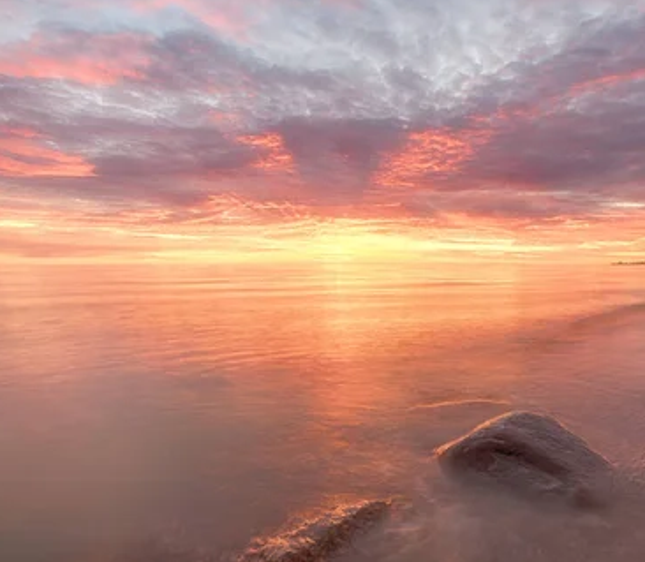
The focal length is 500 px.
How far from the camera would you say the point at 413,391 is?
41.8ft

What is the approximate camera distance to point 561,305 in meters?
31.9

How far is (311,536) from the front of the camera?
5799 mm

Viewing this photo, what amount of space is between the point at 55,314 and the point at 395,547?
28860 millimetres

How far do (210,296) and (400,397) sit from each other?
105 ft

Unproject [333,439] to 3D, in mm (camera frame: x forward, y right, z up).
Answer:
(9758, 278, -3082)

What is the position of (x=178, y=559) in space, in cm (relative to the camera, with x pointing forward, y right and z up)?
(608, -161, -323)

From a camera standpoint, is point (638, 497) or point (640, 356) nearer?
point (638, 497)

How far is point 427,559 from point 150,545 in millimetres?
3373

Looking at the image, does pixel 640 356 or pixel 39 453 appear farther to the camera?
pixel 640 356

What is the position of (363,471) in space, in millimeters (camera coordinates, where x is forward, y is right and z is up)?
(8228, 723, -3137)

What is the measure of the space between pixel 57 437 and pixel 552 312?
2556cm

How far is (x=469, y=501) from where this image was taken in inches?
263

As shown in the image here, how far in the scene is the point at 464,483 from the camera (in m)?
7.19

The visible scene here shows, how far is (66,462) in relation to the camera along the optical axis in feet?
30.9

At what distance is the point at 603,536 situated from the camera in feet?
17.9

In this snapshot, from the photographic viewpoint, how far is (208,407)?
12.0 meters

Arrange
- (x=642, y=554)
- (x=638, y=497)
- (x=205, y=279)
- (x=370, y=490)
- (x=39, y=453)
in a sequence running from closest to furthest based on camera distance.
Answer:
(x=642, y=554) → (x=638, y=497) → (x=370, y=490) → (x=39, y=453) → (x=205, y=279)

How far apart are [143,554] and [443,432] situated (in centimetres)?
561

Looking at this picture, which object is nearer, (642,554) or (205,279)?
(642,554)

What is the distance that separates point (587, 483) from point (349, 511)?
3.34m

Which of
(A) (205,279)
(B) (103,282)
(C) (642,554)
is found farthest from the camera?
(A) (205,279)

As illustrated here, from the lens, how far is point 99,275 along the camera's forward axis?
78.0m
